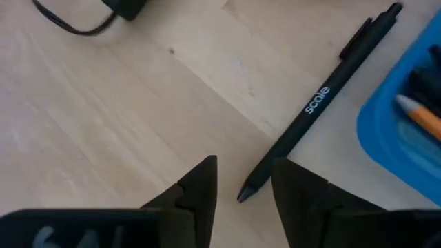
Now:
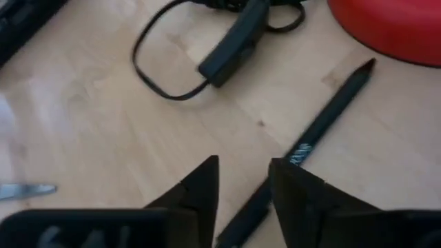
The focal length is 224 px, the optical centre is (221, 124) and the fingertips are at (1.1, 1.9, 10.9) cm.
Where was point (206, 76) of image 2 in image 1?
[111, 6]
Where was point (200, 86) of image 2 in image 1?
[108, 19]
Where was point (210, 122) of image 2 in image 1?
[126, 57]
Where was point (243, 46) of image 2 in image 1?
out of view
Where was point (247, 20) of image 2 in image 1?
out of view
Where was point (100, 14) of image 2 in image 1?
out of view
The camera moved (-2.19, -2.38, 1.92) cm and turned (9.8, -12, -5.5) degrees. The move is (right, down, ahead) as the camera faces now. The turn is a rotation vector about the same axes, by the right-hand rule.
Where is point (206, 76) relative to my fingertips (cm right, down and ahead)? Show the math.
Match in image 1: (111, 6)
Lens distortion: small
Corrected for the turn = (111, 6) rotated by (-9.8, 12, 5.5) degrees = (178, 51)
Parallax in x = 178 - 206 = -28 px
Pixels from centre = 178 - 221 = -43 px
Depth = (focal length * move right - pixels from centre * move ahead) / parallax = (224 * (-2.19) - (-43) * 1.92) / (-28) = (-490.56 - (-82.56)) / (-28) = -408 / (-28) = 14.6 cm
Right of the camera = (x - centre x) * depth / focal length = (206 - 221) * 14.6 / 224 = -1.0 cm
Down from the camera = (y - centre y) * depth / focal length = (76 - 124) * 14.6 / 224 = -3.1 cm
From the fingertips = (right, down, depth) - fingertips = (-1.0, -3.1, 14.6) - (1.1, 1.9, 10.9) = (-2.1, -5.0, 3.7) cm
Would the fingertips close on that exact spot? no
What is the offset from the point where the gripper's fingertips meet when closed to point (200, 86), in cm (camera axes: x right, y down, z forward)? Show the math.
Match in image 1: (108, 19)
Lens distortion: small
Corrected for the turn = (108, 19) rotated by (-9.8, 12, 5.5) degrees = (174, 61)
Parallax in x = 174 - 200 = -26 px
Pixels from centre = 174 - 221 = -47 px
Depth = (focal length * move right - pixels from centre * move ahead) / parallax = (224 * (-2.19) - (-47) * 1.92) / (-26) = (-490.56 - (-90.24)) / (-26) = -400.32 / (-26) = 15.4 cm
Right of the camera = (x - centre x) * depth / focal length = (200 - 221) * 15.4 / 224 = -1.4 cm
Down from the camera = (y - centre y) * depth / focal length = (86 - 124) * 15.4 / 224 = -2.6 cm
From the fingertips = (right, down, depth) - fingertips = (-1.4, -2.6, 15.4) - (1.1, 1.9, 10.9) = (-2.5, -4.5, 4.5) cm
Would the fingertips close on that exact spot? no
